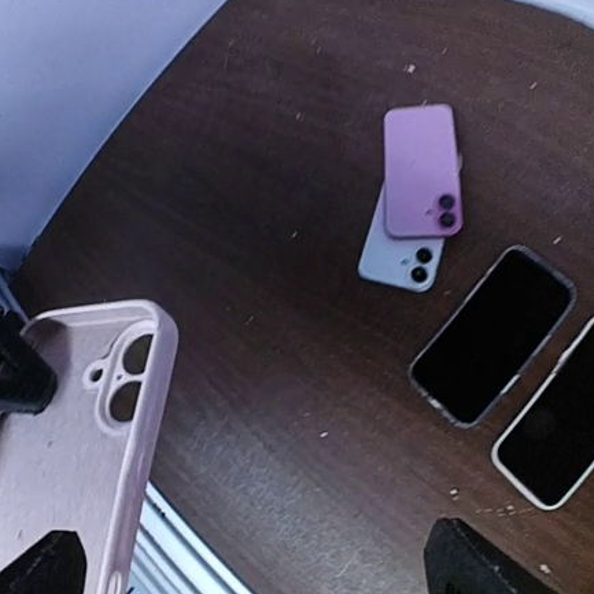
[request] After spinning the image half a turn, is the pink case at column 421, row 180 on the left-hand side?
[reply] yes
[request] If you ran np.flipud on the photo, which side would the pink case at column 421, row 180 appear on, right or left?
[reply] right
